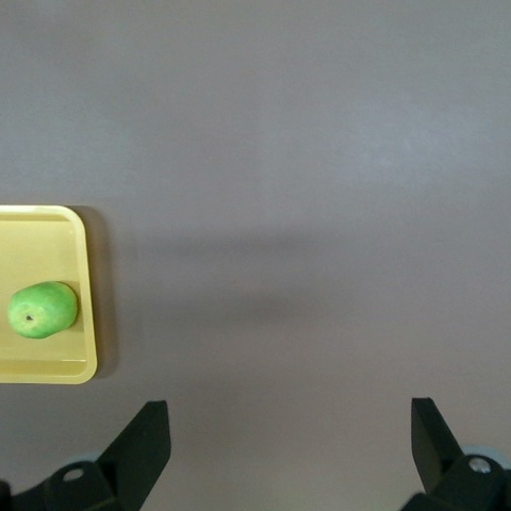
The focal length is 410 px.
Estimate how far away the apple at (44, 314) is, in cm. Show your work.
Physical span ≈ 7.2 cm
Edge pixels: (33, 284), (52, 334)
Apparent span = √((52 − 33)² + (334 − 284)²) = 53 px
Distance = focal length × physical span / apparent span = 410 × 7.2 / 53 = 55.7 cm
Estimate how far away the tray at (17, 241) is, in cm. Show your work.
Physical span ≈ 25.8 cm
Edge pixels: (35, 207), (35, 382)
Apparent span = 382 − 207 = 175 px
Distance = focal length × physical span / apparent span = 410 × 25.8 / 175 = 60.4 cm
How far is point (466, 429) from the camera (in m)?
0.619
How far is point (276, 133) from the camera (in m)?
0.557
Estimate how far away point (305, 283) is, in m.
0.591
